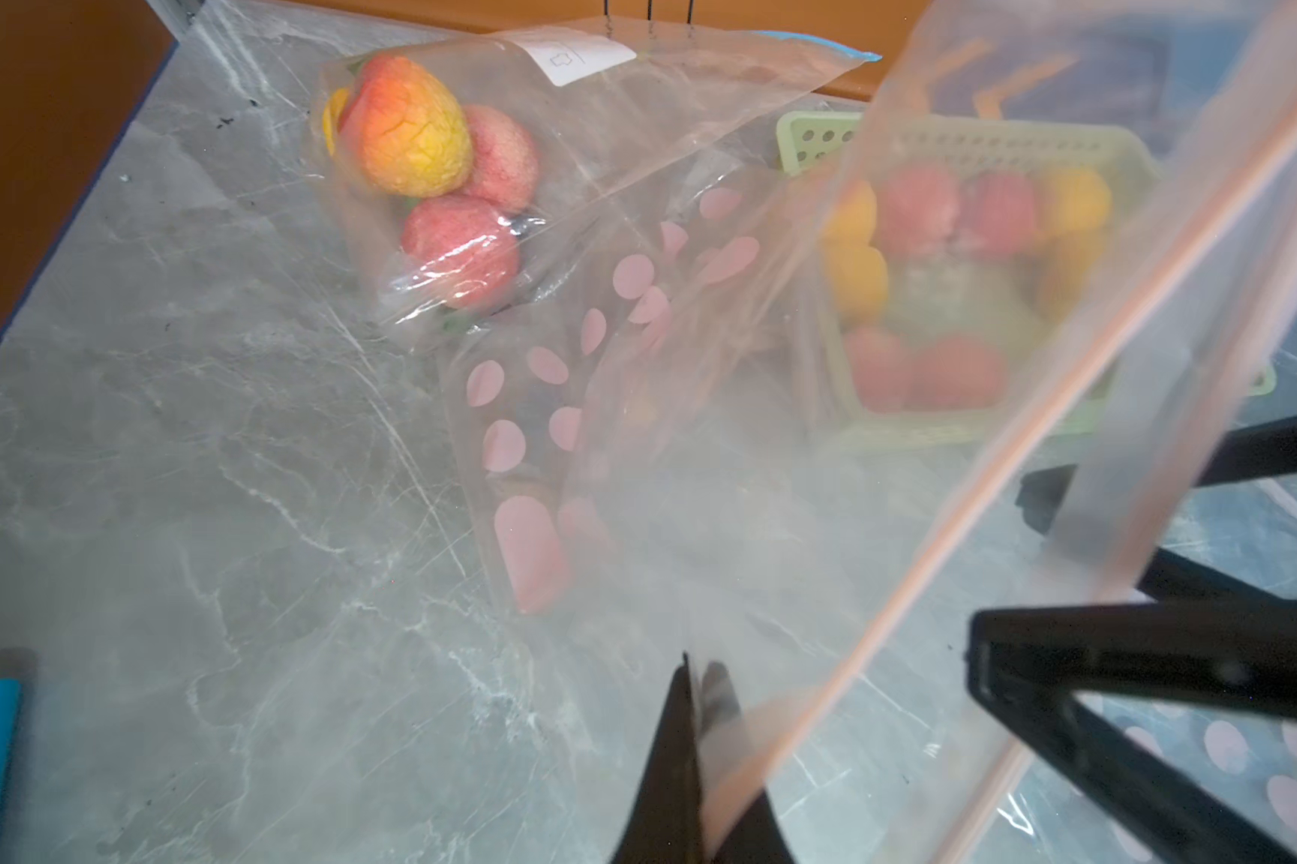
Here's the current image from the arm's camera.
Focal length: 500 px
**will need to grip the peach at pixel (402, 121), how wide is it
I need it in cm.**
Approximately 6 centimetres.

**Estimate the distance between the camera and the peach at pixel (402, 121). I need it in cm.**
Approximately 25 centimetres.

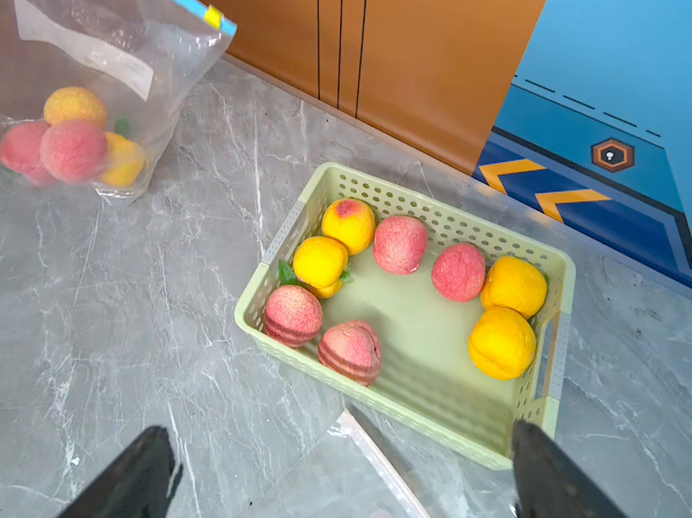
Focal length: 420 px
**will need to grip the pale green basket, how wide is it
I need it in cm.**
Approximately 30 centimetres.

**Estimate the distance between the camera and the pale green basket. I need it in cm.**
Approximately 44 centimetres.

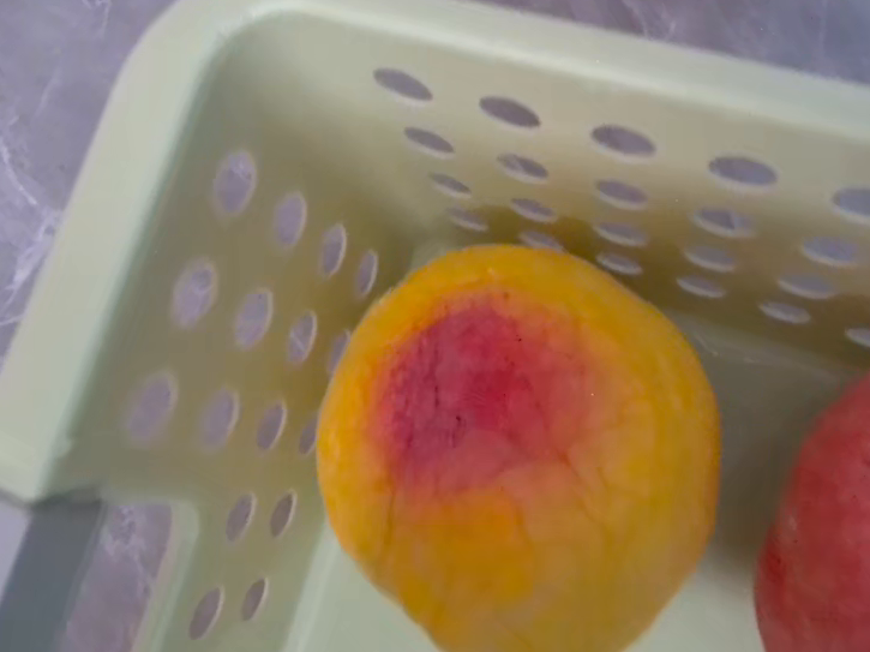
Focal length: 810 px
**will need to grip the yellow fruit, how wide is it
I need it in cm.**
Approximately 6 centimetres.

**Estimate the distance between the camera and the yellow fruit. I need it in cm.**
Approximately 11 centimetres.

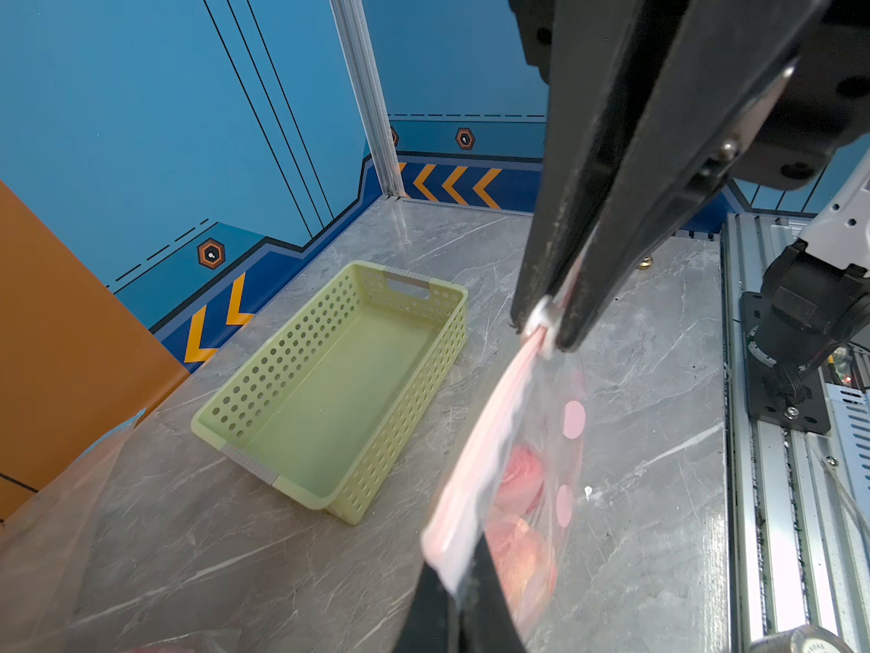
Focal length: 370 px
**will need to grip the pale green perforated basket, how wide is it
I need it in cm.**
Approximately 22 centimetres.

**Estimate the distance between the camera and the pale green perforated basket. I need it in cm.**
Approximately 48 centimetres.

